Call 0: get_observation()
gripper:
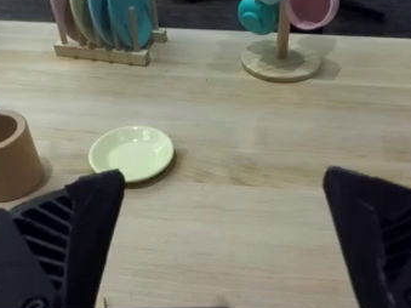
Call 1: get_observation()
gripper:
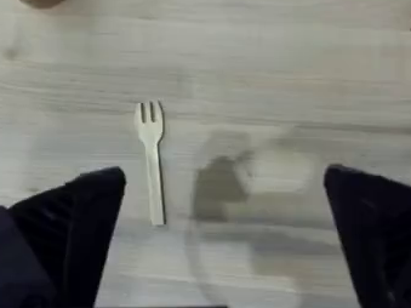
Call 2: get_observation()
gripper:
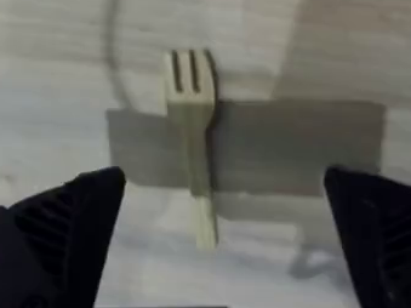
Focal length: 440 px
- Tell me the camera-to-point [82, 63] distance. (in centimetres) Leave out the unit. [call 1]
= 41.5
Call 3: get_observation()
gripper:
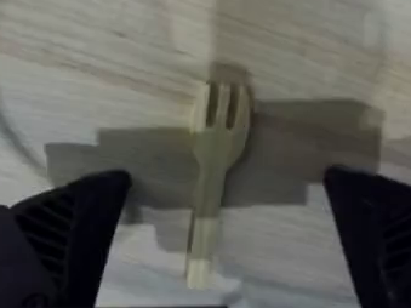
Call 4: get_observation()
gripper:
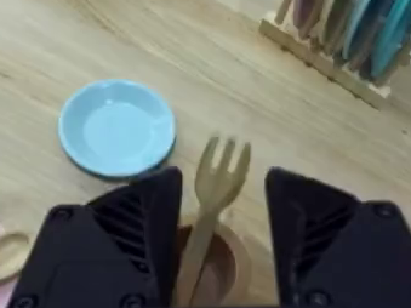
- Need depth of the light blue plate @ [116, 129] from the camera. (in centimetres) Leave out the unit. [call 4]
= 31.6
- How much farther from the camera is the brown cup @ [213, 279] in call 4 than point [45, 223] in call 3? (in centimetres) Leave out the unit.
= 7.4
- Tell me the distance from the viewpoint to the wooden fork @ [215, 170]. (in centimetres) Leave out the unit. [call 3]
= 19.9
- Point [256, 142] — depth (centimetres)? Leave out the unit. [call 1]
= 39.5
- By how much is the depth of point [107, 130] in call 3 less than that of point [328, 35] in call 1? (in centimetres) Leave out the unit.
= 19.0
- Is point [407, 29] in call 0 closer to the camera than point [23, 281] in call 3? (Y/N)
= N.
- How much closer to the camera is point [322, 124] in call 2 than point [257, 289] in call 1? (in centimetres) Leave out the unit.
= 18.4
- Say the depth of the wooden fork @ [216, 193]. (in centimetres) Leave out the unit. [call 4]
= 22.3
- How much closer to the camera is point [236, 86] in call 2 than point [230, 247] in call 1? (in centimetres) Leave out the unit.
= 18.7
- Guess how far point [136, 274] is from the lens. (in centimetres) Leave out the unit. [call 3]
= 23.8
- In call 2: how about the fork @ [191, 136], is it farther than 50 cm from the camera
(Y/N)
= N.
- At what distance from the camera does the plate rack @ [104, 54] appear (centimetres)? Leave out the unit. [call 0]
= 56.9
